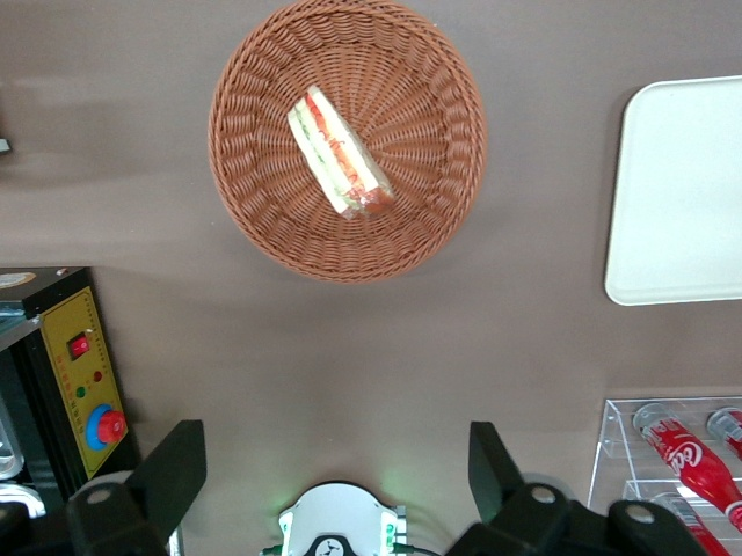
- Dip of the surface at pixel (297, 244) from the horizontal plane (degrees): 58 deg
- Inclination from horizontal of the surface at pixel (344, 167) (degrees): 44 deg
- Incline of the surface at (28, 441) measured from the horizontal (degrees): 5 deg
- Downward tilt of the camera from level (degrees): 70 deg
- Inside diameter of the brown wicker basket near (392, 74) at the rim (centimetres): 27.3 cm
